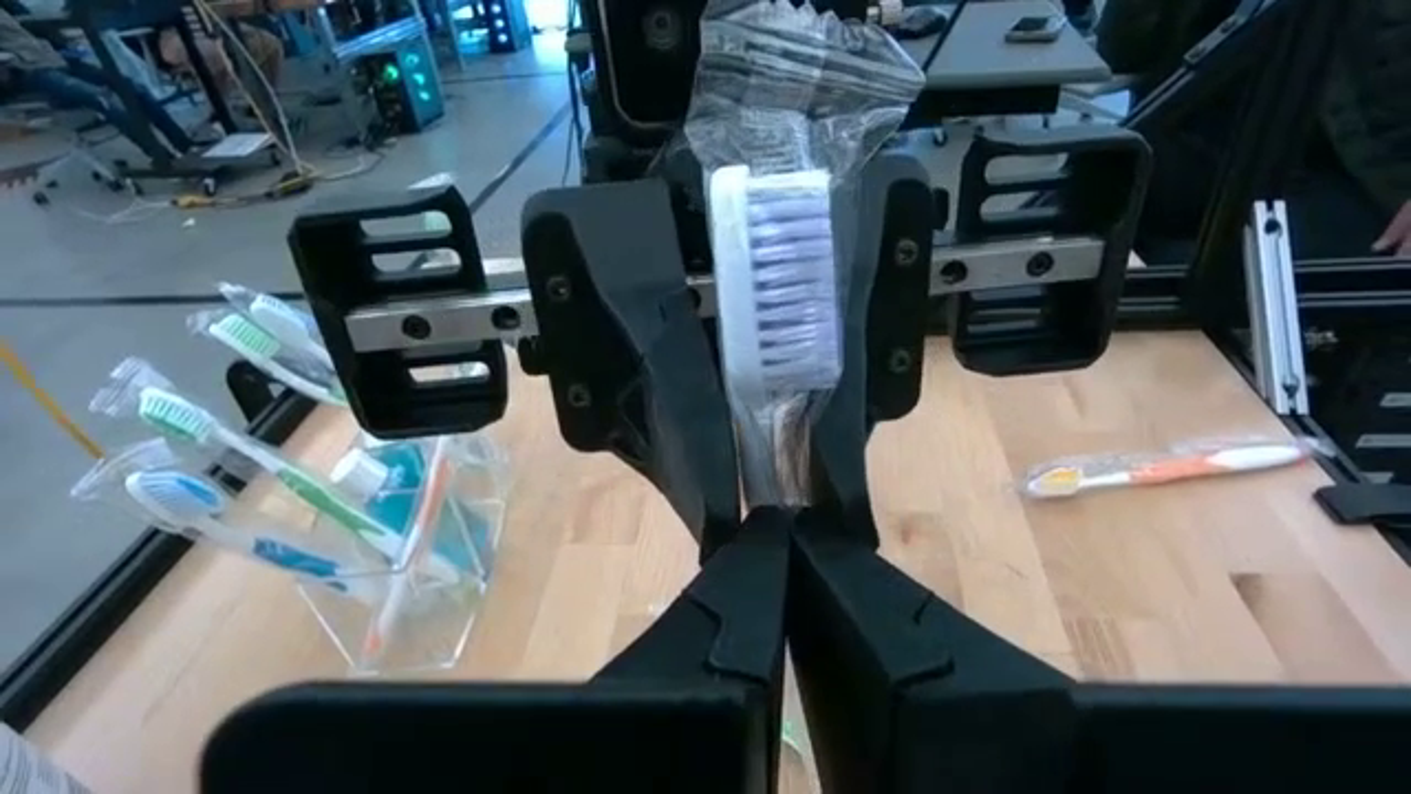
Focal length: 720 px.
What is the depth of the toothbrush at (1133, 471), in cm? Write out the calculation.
True span ≈ 18.2 cm
Endpoints: (1025, 486), (1312, 448)
Apparent span = √((1312 - 1025)² + (486 - 448)²) = 290 px
Depth = focal length · true span / apparent span = 720 · 18.2 / 290 = 45.2 cm
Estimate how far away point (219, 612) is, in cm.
41.9
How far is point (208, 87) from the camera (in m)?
3.85
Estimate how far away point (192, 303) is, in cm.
276.0
